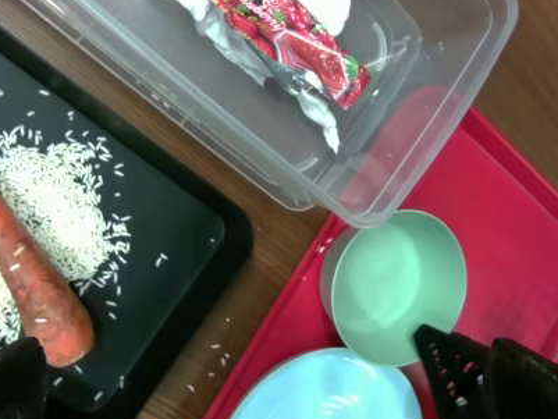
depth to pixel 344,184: 13in
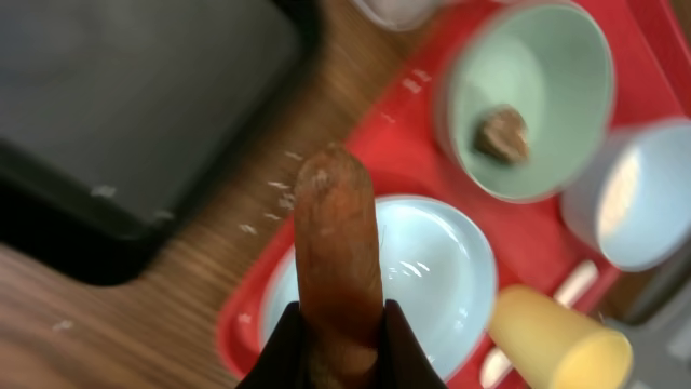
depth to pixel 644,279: 15in
